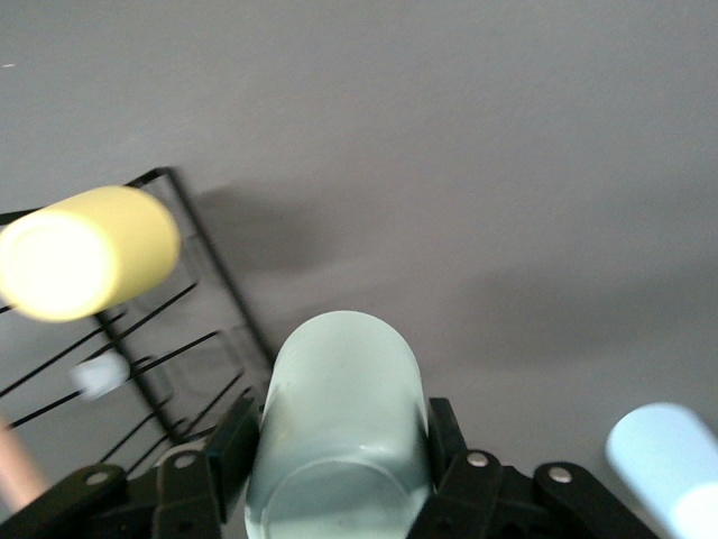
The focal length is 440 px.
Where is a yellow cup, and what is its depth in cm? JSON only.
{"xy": [85, 253], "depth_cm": 21.1}
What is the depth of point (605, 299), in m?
0.346
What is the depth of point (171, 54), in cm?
33.1
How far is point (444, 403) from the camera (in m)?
0.151
